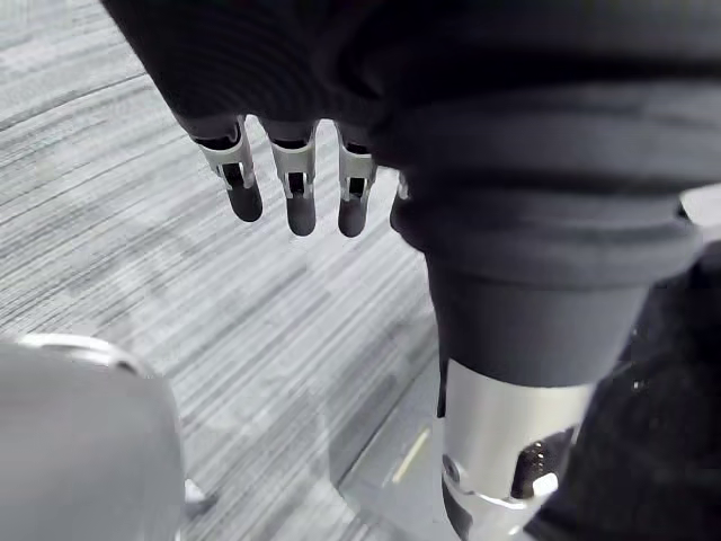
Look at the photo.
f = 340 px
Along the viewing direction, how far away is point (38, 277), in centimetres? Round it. About 47 cm.
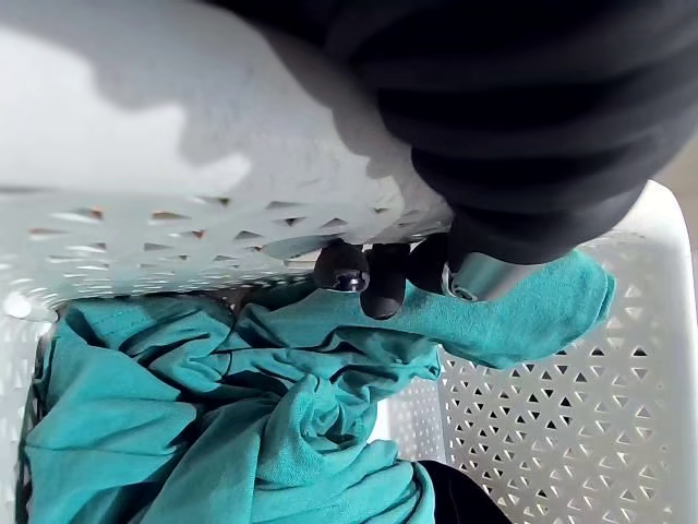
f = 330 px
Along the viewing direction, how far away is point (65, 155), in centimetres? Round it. About 4 cm.
